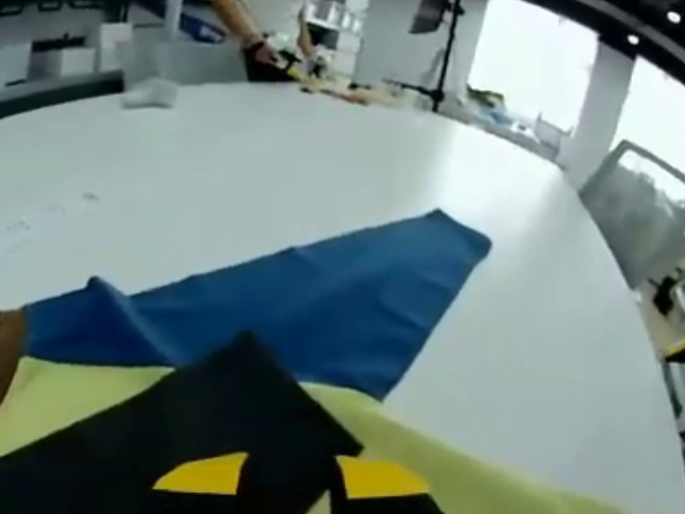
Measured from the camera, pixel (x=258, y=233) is 0.310 meters away.
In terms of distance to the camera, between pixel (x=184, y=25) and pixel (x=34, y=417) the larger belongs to pixel (x=184, y=25).
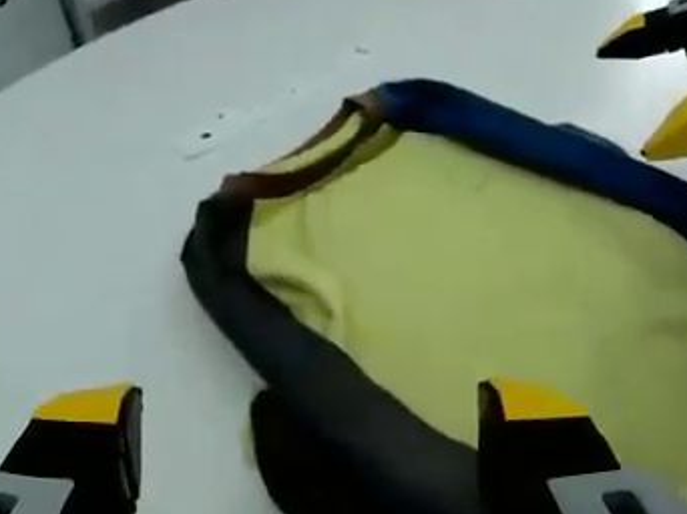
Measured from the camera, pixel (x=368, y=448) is 0.155 meters away.
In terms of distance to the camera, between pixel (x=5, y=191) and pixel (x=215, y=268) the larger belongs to pixel (x=5, y=191).
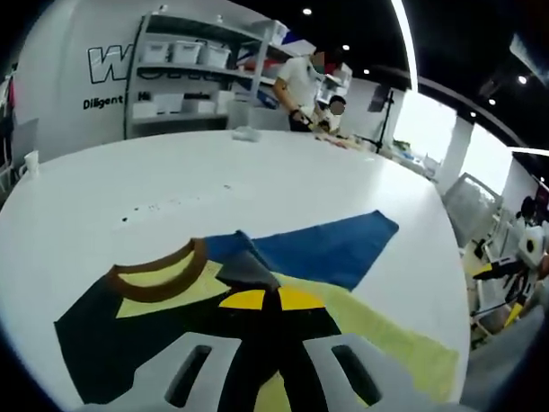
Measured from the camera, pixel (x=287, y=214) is 0.364 meters away.
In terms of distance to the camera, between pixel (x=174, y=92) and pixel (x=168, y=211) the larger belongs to pixel (x=174, y=92).
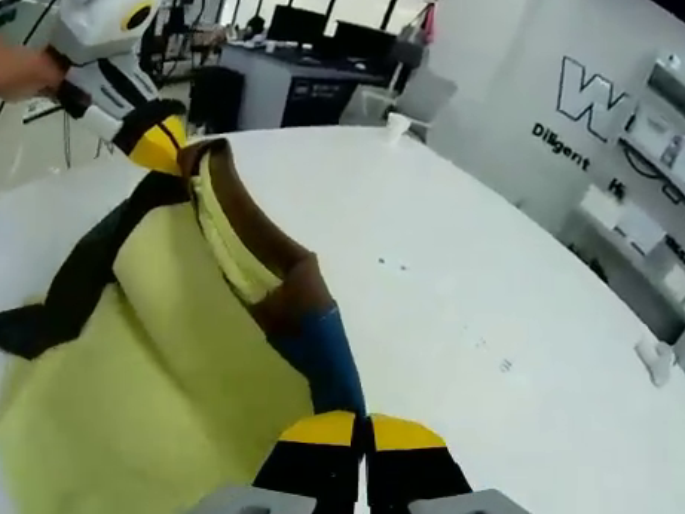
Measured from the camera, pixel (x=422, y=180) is 0.722 meters away.
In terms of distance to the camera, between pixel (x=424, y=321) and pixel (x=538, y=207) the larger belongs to pixel (x=538, y=207).
